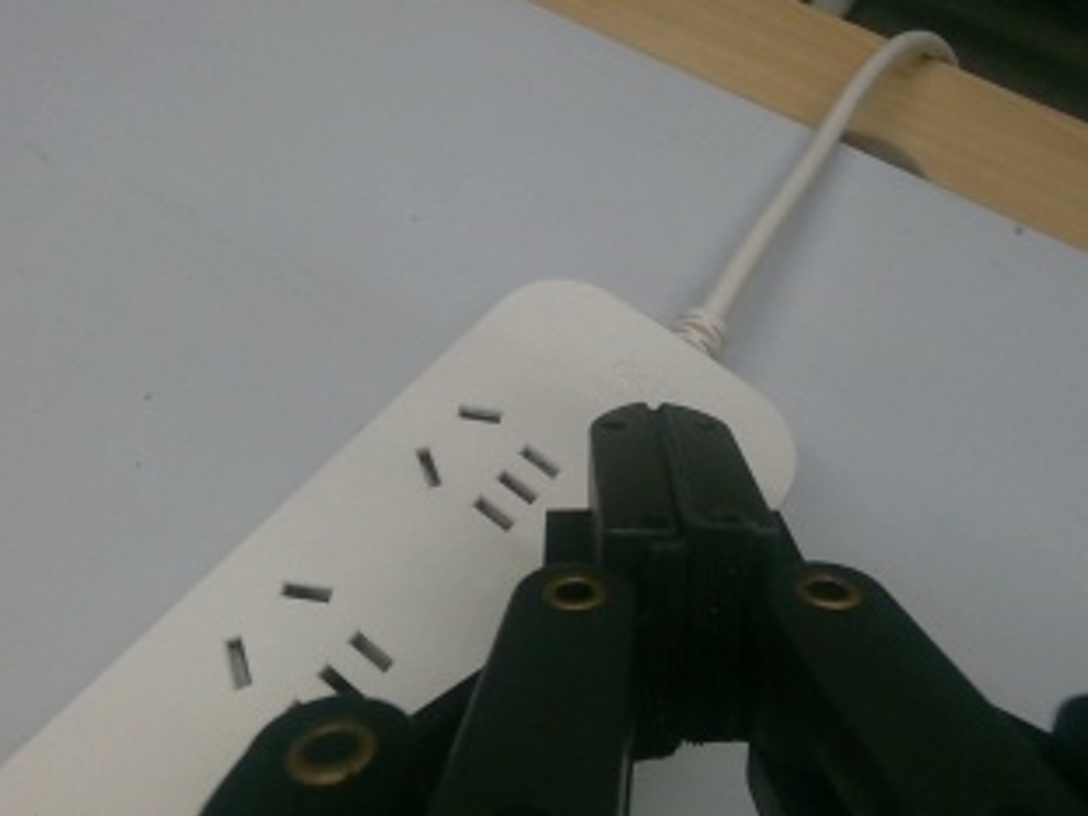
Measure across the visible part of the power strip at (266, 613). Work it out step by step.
Actual span ~ 13.1 cm
Edges: (3, 763), (712, 360)
Apparent span = sqrt((712 - 3)**2 + (763 - 360)**2) = 816 px
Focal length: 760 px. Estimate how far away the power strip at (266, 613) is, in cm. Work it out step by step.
Depth = focal length * actual span / apparent span = 760 * 13.1 / 816 = 12.2 cm
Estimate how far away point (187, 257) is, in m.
0.18
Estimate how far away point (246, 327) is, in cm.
17.7
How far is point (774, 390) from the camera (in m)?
0.19
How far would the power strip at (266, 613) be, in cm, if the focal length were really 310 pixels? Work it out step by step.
Depth = focal length * actual span / apparent span = 310 * 13.1 / 816 = 5.0 cm
